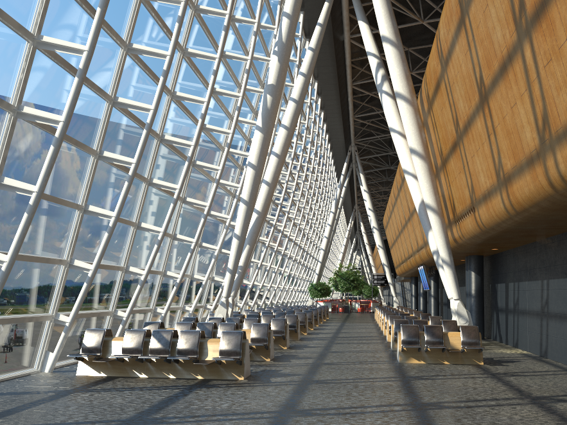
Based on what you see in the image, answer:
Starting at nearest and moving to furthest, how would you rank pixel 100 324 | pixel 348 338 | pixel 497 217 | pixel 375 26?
1. pixel 497 217
2. pixel 100 324
3. pixel 348 338
4. pixel 375 26

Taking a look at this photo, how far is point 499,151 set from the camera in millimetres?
10763

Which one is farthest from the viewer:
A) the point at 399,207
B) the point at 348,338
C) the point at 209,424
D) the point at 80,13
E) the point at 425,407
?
the point at 399,207

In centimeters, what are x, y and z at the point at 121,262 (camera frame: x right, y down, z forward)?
(-393, 121, 1372)

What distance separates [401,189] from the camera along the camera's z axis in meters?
27.9

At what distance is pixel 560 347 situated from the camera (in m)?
13.0

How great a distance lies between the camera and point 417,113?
17.0 metres

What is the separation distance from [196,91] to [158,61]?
9.04 ft

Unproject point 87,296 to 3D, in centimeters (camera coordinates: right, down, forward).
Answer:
(-433, 186, 1238)

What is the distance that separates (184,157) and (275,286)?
19901 millimetres

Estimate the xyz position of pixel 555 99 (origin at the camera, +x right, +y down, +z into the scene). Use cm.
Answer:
(367, -151, 777)

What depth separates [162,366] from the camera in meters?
10.4

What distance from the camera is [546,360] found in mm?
13548

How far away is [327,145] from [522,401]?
36720 mm

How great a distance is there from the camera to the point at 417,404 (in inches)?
311

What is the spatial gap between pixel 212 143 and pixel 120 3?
24.7 ft

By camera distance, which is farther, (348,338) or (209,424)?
(348,338)

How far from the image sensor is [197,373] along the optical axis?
1029 centimetres

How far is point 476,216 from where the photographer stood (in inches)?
544

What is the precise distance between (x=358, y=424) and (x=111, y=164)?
8002 millimetres

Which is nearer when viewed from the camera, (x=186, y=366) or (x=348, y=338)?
(x=186, y=366)

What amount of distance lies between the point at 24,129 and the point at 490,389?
343 inches

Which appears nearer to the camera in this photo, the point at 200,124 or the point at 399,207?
the point at 200,124
